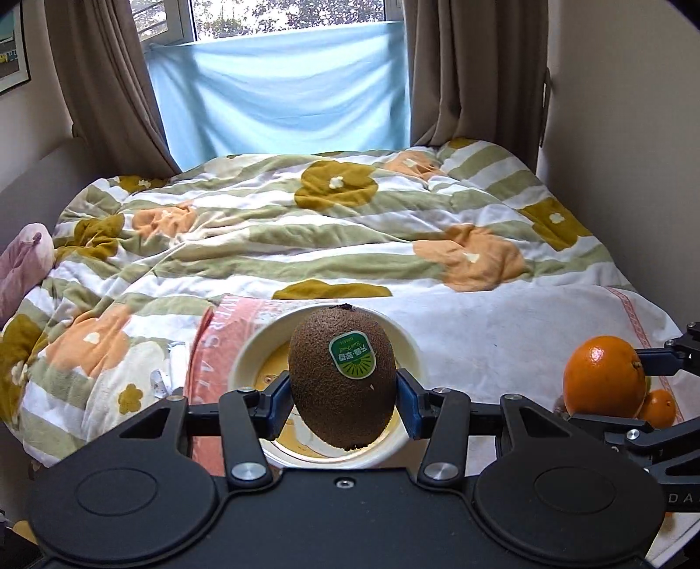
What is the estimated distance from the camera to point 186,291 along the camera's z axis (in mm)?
766

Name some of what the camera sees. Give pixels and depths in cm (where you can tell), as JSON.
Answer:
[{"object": "orange", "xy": [604, 377], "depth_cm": 13.1}, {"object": "small mandarin", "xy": [661, 407]}, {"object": "brown kiwi", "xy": [341, 377], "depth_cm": 12.6}, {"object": "flowered quilt", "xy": [306, 228], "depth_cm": 84.9}, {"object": "cream bowl", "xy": [405, 442]}]

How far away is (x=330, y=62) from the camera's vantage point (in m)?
1.142

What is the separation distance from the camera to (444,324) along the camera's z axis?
39.4 centimetres

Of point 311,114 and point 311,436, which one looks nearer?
point 311,436

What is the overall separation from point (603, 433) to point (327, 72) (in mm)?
1533

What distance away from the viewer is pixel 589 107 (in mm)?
786

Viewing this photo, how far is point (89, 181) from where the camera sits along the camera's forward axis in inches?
41.70

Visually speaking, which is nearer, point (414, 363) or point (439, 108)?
point (414, 363)

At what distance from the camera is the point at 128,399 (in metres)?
0.541

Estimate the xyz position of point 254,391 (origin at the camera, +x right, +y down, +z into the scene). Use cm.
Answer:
(-3.2, 3.1, 11.1)

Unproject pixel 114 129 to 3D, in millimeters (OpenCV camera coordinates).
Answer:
(-1042, -790, 1041)

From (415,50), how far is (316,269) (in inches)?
38.26

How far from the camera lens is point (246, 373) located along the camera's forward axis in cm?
33.8

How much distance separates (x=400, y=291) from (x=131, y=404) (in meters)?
0.615

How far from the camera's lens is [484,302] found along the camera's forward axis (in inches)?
16.46

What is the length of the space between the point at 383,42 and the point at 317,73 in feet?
1.072

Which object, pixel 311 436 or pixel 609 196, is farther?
pixel 609 196
